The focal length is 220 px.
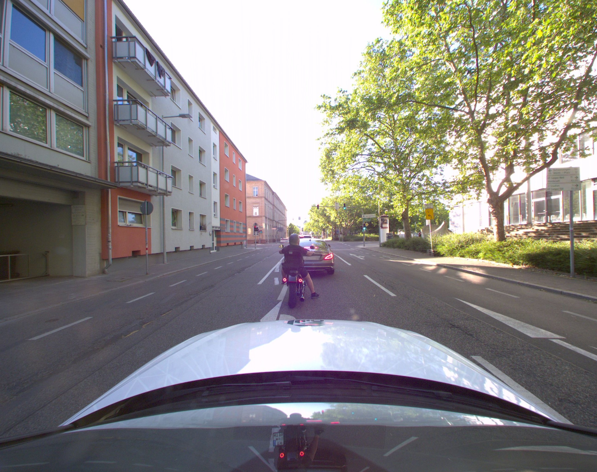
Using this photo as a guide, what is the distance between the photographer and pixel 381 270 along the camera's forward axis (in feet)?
31.6

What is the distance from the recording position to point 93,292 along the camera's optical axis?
683 cm

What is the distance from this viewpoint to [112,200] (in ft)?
32.5

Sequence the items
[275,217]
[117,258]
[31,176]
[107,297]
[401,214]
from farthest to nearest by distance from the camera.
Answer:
[275,217], [401,214], [117,258], [31,176], [107,297]

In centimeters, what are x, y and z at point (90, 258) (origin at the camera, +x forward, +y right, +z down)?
(899, -856, 95)

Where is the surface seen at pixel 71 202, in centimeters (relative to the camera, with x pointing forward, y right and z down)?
(886, -917, -126)

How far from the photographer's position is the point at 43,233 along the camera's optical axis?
29.8ft

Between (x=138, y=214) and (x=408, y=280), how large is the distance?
13.5 m

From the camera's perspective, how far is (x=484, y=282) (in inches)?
282

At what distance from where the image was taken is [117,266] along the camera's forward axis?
10.3 meters

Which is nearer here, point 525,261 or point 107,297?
point 107,297

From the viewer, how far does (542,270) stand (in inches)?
326

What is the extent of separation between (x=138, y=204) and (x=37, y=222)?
3607 millimetres

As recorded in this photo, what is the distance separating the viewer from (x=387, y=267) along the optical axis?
10.5 metres

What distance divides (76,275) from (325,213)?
206 feet

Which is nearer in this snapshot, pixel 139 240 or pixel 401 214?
pixel 139 240

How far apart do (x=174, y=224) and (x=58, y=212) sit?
20.8 feet

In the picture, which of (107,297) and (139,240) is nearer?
(107,297)

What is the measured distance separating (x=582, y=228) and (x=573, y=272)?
10.1 meters

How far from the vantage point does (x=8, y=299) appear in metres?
5.87

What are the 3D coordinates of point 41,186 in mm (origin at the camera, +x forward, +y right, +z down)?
(7885, -9213, -1665)

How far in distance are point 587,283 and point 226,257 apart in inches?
709

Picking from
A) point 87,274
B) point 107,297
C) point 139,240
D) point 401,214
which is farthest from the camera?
point 401,214
